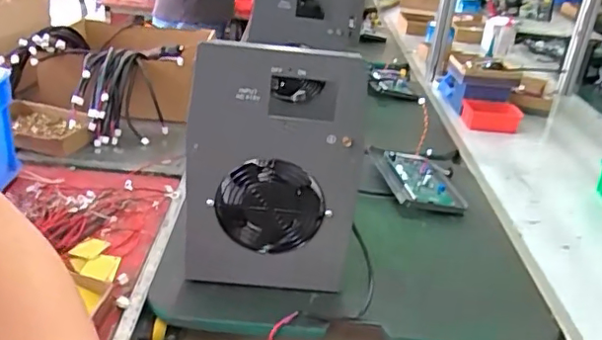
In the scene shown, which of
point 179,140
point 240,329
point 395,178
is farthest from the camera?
point 179,140

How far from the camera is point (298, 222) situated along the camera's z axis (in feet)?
2.642

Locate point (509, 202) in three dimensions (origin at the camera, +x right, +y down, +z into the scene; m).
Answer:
(0.456, 0.070, 1.243)

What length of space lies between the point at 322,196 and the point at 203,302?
9.23 inches

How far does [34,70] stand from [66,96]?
9.5cm

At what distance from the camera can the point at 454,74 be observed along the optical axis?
1644 mm

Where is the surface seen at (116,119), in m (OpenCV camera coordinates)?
(-0.408, -0.113, 1.260)

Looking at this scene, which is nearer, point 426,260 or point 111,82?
point 426,260

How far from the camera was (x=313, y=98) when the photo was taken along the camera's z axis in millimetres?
1467

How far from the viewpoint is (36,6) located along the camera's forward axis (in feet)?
4.545

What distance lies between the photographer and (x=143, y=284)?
0.864 metres

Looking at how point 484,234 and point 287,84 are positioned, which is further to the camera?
point 287,84

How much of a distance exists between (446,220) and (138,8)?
5.989 ft

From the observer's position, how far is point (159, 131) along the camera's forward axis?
1348 millimetres

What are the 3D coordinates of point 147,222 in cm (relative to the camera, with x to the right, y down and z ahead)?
(-27.2, 9.3, 100.7)

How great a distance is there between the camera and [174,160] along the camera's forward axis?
3.943 feet

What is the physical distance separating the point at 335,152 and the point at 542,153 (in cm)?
96.3

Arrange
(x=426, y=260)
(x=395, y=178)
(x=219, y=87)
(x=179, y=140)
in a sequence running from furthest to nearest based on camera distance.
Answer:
(x=179, y=140)
(x=395, y=178)
(x=426, y=260)
(x=219, y=87)

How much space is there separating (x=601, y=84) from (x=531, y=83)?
1.329 feet

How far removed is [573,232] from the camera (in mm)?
1138

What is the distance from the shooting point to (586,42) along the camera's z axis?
2.185 meters

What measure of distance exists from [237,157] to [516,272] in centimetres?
51.8

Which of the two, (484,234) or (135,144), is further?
(135,144)
